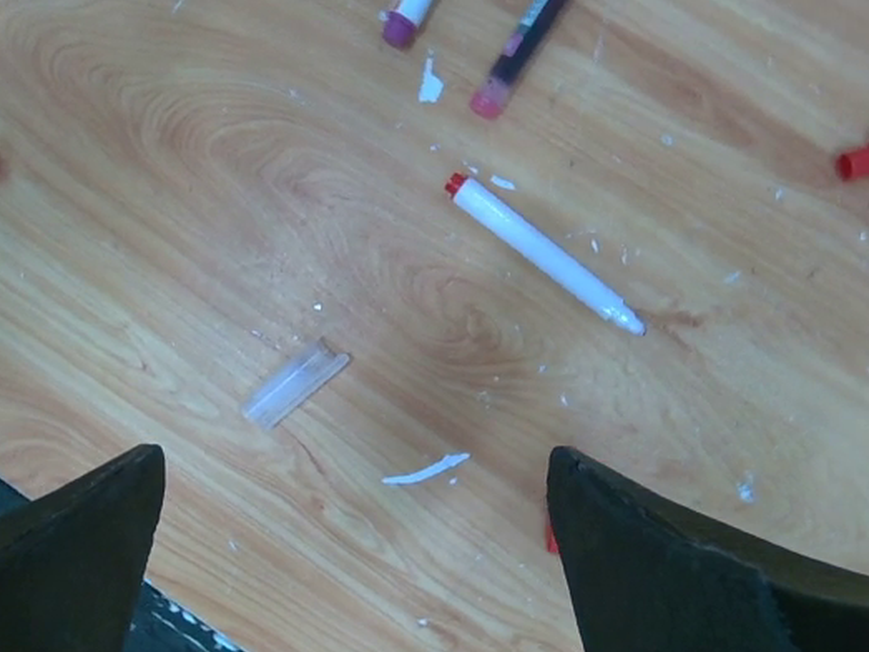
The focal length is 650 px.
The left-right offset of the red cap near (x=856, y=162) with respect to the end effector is 15.8 centimeters right.
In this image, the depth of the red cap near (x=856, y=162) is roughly 19.5 centimeters.
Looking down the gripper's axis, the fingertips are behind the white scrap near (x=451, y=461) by 5.0 centimeters.
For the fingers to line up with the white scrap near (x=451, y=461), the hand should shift 4.1 centimeters right.
